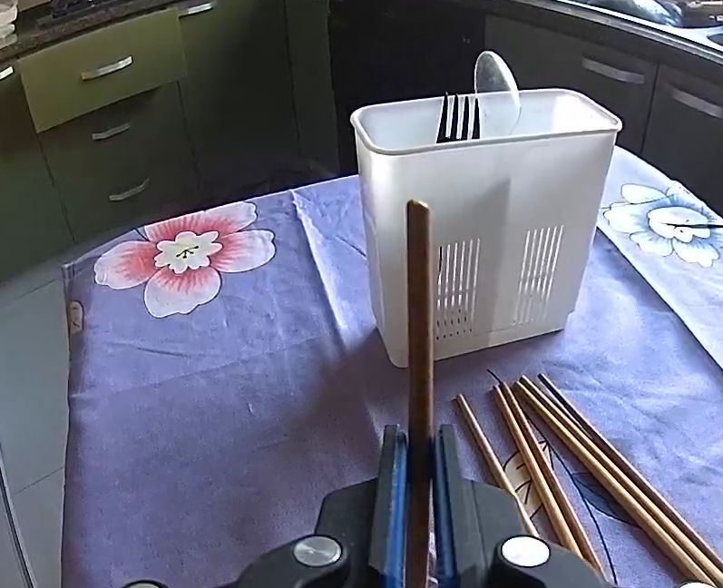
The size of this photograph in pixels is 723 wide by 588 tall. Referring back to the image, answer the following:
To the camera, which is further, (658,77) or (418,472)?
(658,77)

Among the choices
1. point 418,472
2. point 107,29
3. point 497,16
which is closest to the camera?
point 418,472

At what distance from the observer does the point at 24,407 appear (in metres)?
1.284

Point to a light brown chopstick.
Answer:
[418,329]

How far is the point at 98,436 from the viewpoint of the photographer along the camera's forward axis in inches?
13.07

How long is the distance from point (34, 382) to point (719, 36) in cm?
183.7

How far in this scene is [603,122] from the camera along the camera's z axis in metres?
0.290

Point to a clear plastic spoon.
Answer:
[498, 80]

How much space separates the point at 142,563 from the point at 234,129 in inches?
67.35

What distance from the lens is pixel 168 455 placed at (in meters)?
0.319

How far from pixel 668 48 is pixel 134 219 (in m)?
1.625

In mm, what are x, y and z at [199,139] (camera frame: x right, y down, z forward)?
(-541, -507, 1742)

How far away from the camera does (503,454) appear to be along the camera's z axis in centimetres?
30.5

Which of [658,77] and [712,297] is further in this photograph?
[658,77]

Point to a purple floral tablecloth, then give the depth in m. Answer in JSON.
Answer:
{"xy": [203, 402], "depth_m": 0.352}

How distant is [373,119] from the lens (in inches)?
11.98

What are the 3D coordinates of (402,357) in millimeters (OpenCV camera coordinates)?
(26, 41, 355)

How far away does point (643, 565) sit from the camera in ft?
0.786

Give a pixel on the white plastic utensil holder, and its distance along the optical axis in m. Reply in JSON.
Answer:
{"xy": [484, 239], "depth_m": 0.305}

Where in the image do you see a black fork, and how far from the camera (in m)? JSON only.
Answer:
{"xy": [457, 120], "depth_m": 0.309}

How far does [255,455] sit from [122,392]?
4.58 inches

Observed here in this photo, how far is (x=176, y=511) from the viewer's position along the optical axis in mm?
290
